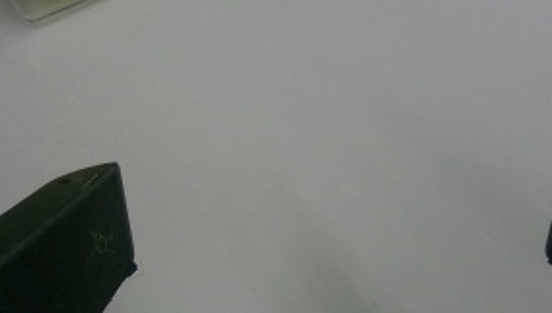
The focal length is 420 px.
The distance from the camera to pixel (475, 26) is 27 cm.
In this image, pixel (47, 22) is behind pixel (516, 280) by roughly 14 cm.
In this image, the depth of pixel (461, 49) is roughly 25 cm.
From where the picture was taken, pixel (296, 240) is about 19 cm away.
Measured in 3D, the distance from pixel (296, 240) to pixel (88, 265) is 12 cm.
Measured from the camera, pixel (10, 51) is 28 cm away.
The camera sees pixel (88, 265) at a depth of 7 cm.
